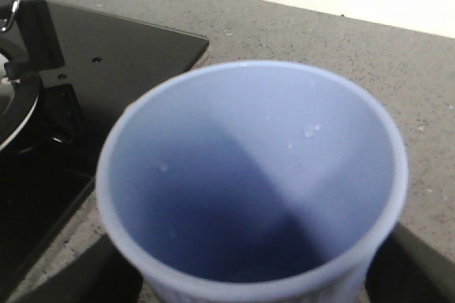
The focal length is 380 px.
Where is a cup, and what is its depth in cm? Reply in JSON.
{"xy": [251, 177], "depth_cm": 15.4}
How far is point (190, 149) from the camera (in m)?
0.133
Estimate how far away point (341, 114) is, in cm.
13.3
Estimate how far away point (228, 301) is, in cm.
7.4
